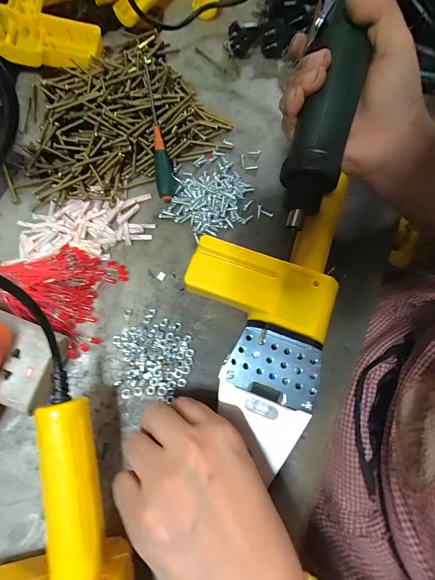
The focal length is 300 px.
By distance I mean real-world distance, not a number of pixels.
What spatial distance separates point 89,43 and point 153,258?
279mm

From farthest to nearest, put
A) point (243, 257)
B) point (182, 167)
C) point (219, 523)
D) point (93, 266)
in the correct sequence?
point (182, 167)
point (93, 266)
point (243, 257)
point (219, 523)

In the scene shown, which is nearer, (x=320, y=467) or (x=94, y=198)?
(x=320, y=467)

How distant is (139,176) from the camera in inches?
11.84

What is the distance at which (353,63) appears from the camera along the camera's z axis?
0.231m

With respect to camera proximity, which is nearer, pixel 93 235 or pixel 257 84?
pixel 93 235

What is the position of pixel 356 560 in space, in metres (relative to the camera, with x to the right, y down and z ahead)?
(0.142, 0.281, 0.324)

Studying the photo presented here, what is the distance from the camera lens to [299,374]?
0.742 ft

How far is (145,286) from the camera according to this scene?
270 mm

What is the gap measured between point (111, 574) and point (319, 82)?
0.340 m

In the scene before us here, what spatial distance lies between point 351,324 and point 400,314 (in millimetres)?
142

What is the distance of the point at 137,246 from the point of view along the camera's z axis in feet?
0.924

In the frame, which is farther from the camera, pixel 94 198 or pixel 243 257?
pixel 94 198

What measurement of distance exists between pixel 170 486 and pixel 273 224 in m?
0.231

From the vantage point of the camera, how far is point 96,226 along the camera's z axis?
0.903 ft

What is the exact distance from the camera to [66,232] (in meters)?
0.278

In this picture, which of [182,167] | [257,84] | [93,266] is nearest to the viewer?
[93,266]

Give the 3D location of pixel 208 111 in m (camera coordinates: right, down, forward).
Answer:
(-0.011, -0.199, 0.329)

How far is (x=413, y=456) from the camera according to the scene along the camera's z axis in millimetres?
226

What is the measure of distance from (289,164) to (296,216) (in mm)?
38

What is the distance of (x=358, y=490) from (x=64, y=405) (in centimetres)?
29.7

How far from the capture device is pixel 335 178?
0.224 meters

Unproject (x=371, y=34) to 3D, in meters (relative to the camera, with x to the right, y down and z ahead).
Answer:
(0.108, -0.182, 0.219)
